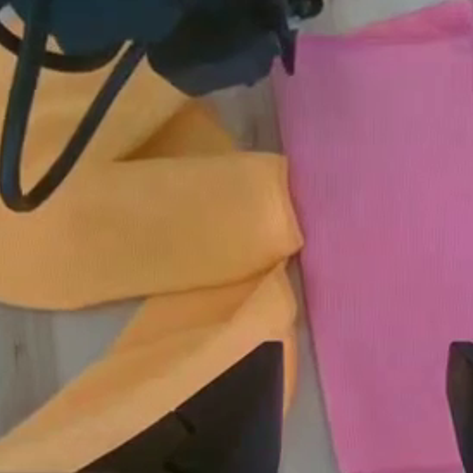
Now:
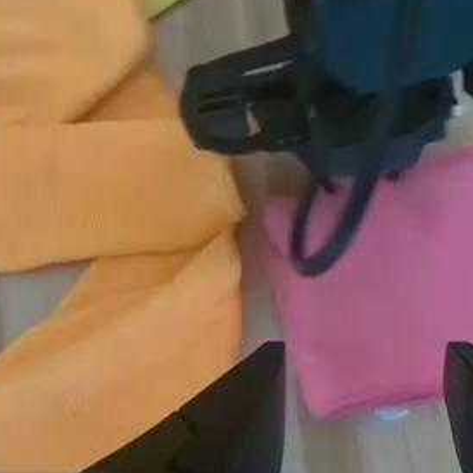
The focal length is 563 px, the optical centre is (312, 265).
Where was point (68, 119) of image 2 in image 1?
[119, 158]
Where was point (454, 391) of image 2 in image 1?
on the gripper
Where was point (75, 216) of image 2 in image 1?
[127, 254]
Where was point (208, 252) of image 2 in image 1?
[261, 290]
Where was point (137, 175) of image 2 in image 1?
[188, 212]
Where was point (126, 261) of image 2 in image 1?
[178, 299]
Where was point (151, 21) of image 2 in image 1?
hidden
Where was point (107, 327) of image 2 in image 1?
[163, 369]
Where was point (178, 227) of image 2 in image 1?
[231, 264]
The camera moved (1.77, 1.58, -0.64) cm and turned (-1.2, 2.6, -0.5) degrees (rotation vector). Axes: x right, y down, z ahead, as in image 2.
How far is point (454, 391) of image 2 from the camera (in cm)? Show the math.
Match in image 1: it moves with the camera, so can't triangulate
Depth by eye: about 9.9 cm
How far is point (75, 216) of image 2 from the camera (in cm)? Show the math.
Match in image 1: (127, 254)
Lens distortion: small
With the camera's turn undone = (127, 254) rotated by (1.2, -2.6, 0.5) degrees = (98, 240)
Disparity in y = 240 - 216 = 24 px
Pixels from centre = 240 - 265 = -25 px
Depth = (focal length * move down - pixels from centre * move ahead) / disparity = (563 * 1.58 - (-25) * (-0.64)) / 24 = (889.54 - 16) / 24 = 873.54 / 24 = 36.4 cm
